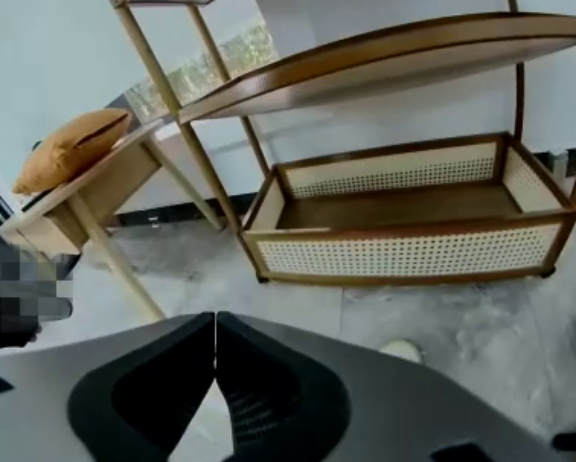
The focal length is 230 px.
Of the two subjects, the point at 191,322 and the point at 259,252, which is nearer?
the point at 191,322

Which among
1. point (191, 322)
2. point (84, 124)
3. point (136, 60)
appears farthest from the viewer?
point (136, 60)

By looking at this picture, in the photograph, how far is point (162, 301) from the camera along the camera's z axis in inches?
25.27

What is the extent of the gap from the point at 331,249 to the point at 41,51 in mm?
1586

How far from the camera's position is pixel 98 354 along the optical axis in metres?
0.054

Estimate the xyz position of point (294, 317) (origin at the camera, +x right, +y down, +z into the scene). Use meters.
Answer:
(0.020, 0.195, 0.524)

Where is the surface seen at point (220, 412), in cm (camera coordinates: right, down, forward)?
(-10.7, 35.3, 37.9)

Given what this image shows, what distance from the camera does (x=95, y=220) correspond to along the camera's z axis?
38.8cm

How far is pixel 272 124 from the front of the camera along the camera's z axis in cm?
58.3

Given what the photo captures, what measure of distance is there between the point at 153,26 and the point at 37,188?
2.318ft

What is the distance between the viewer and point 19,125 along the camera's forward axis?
0.864 metres

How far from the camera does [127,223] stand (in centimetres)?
107.4

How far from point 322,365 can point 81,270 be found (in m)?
1.354

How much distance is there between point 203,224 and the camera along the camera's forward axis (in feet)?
2.947

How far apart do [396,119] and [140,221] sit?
1.170 metres

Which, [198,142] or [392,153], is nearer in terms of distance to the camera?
[198,142]

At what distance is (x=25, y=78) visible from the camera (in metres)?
0.615

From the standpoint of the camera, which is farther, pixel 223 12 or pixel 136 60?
pixel 136 60

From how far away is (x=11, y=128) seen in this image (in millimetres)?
888

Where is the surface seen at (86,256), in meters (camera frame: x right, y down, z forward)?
(-1.113, 0.181, 0.984)

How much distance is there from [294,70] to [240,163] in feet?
1.634

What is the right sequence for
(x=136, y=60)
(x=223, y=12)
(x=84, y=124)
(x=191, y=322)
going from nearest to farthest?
(x=191, y=322) < (x=84, y=124) < (x=223, y=12) < (x=136, y=60)

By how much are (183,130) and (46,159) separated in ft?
0.914
